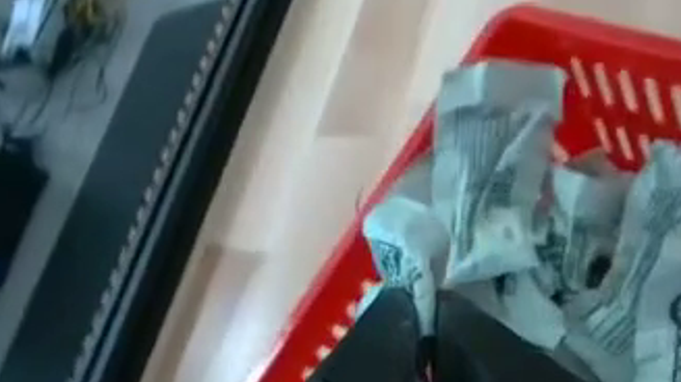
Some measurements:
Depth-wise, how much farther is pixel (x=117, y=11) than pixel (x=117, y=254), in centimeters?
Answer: Approx. 73.5 cm.
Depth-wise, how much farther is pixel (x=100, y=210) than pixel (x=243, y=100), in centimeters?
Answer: Approx. 173.1 cm.
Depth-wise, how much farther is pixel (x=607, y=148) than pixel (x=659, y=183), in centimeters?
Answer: Approx. 4.5 cm.
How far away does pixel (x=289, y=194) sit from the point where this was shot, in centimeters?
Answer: Approx. 28.5 cm.
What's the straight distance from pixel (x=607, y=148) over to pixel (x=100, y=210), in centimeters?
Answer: Approx. 203.9 cm.
